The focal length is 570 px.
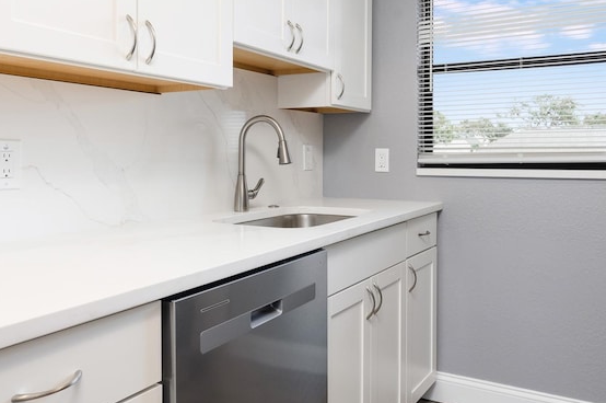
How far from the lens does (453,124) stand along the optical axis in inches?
101

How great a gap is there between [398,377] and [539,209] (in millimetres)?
918

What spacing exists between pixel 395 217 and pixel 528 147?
79cm

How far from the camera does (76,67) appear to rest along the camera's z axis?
52.1 inches

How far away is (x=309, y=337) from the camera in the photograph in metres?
1.49

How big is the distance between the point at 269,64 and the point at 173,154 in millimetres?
534

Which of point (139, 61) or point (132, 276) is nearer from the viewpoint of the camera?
point (132, 276)

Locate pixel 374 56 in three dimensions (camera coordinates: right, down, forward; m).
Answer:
(0.34, -0.69, 2.71)

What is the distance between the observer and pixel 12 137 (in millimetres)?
1422

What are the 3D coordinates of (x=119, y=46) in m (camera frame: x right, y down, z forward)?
(-0.42, -0.36, 1.32)

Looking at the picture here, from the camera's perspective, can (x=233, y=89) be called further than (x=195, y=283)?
Yes

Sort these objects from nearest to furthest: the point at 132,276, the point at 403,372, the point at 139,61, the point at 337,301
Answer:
the point at 132,276 → the point at 139,61 → the point at 337,301 → the point at 403,372

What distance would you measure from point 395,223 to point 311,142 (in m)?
0.85

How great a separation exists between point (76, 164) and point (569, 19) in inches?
76.9

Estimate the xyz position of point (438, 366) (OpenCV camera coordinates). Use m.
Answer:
(0.63, 0.76, 2.65)

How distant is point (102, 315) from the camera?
88cm

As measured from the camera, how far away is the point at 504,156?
8.05 ft

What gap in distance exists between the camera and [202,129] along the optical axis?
2045 millimetres

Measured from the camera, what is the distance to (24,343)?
797mm

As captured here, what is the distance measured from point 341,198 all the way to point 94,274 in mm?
1822

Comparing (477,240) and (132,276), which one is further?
(477,240)

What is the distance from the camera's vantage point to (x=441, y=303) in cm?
262

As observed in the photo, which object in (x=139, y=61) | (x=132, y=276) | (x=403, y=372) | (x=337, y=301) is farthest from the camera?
(x=403, y=372)
